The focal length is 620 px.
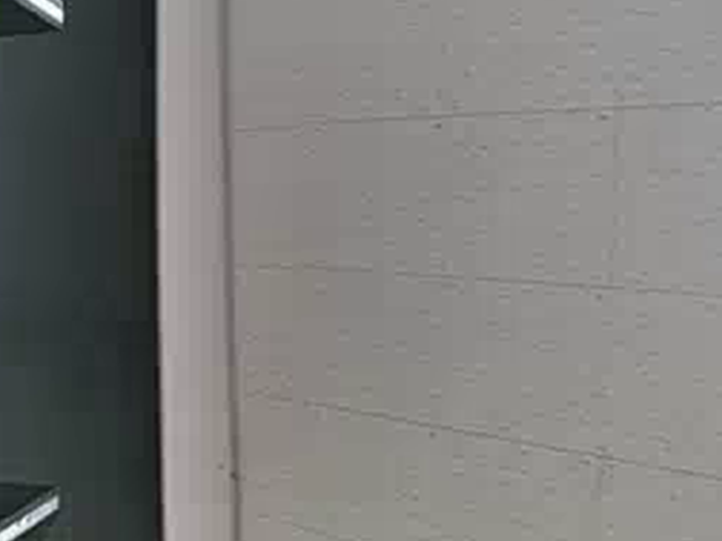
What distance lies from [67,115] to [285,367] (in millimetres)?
677

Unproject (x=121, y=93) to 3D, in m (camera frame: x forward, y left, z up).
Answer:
(1.016, 0.399, 0.296)

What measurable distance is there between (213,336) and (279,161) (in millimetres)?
404

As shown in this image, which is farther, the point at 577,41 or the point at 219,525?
the point at 219,525

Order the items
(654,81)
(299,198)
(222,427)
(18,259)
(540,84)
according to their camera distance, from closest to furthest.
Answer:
(18,259), (654,81), (540,84), (299,198), (222,427)

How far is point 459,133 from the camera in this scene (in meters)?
1.113

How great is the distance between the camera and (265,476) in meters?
1.417

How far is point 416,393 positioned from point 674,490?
468mm

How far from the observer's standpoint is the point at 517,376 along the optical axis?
1127mm

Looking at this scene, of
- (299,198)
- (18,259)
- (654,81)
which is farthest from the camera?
(299,198)

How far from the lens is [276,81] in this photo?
4.155 ft

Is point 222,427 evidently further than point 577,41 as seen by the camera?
Yes

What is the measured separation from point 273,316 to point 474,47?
682mm

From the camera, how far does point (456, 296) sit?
45.53 inches

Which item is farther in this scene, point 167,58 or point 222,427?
point 222,427

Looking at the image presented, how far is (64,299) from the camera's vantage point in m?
0.962

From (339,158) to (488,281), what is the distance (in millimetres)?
380

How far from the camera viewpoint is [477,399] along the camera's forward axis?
116.6 cm

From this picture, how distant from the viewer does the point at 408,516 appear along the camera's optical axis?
1.264 metres

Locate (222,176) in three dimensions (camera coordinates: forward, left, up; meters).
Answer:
(1.327, 0.301, 0.205)

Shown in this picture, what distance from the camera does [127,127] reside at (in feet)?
3.396

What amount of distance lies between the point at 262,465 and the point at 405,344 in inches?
18.66

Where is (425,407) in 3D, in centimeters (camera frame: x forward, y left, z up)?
(121.7, -12.5, -26.8)
